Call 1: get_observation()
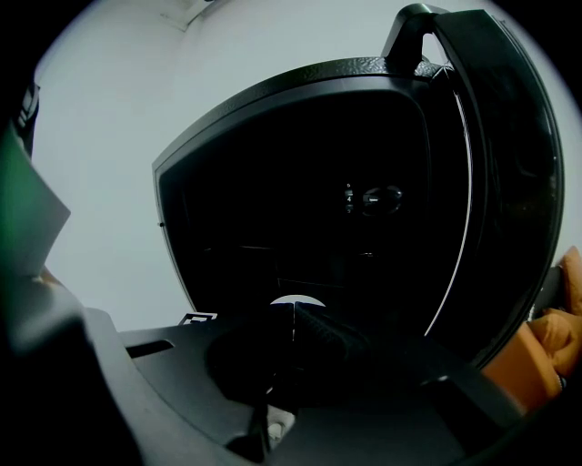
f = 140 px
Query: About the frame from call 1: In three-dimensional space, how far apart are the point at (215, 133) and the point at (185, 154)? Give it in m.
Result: About 0.058 m
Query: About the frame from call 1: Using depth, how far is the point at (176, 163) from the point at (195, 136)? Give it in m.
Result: About 0.055 m
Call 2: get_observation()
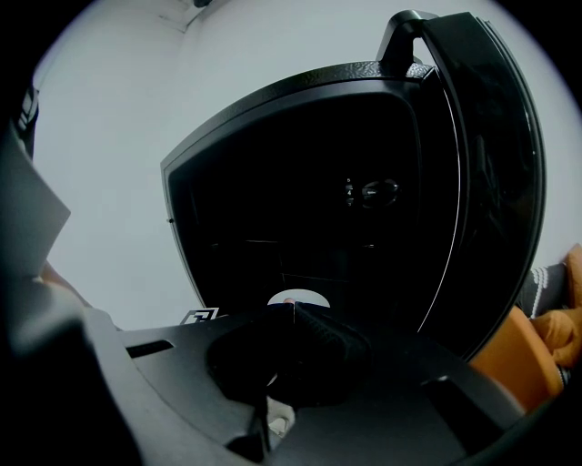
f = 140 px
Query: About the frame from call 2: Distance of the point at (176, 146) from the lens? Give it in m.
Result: About 0.149 m
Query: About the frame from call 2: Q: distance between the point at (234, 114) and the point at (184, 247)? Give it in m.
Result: About 0.229 m
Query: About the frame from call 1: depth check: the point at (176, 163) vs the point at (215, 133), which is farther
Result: The point at (176, 163)
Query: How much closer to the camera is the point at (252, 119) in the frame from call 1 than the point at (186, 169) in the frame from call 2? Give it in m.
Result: 0.085 m
